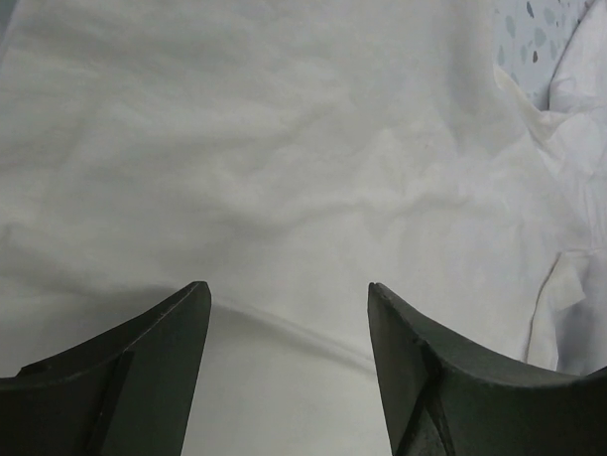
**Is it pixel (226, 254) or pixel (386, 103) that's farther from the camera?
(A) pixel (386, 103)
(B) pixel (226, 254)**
A

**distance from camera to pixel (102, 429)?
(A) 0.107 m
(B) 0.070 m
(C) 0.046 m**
B

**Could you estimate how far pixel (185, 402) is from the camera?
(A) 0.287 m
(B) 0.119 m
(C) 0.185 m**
B

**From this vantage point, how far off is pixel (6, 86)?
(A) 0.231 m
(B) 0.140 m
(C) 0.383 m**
B

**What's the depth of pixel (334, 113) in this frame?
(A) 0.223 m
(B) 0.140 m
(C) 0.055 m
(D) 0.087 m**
A

